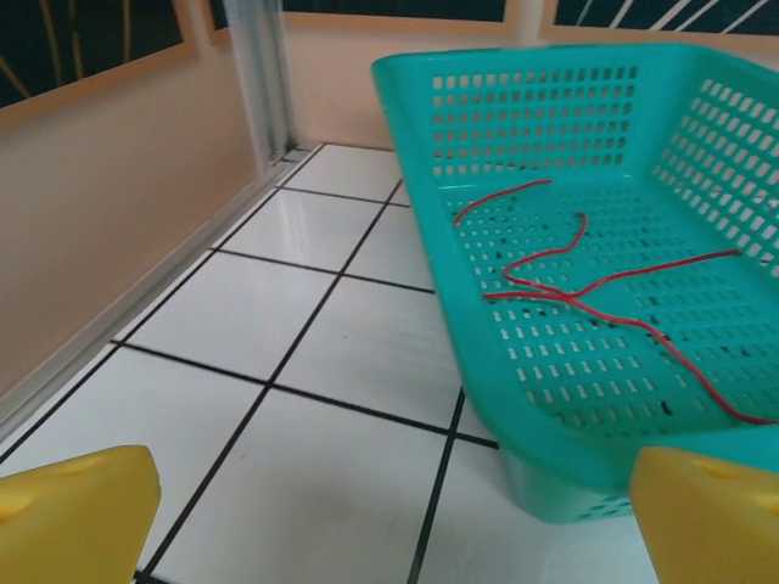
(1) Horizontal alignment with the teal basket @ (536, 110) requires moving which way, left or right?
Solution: right
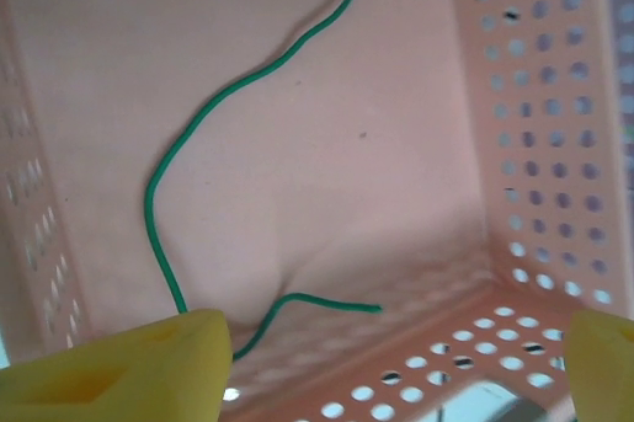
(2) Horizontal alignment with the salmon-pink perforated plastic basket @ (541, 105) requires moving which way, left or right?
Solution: right
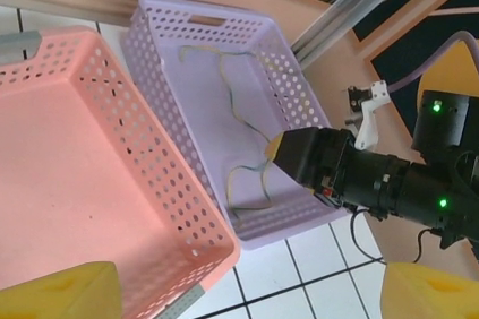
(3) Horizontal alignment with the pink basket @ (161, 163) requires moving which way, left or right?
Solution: left
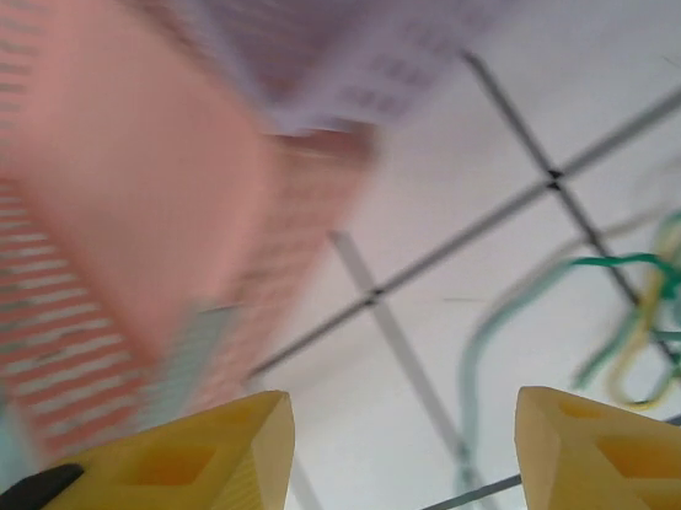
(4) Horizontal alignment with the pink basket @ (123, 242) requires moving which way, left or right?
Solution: left
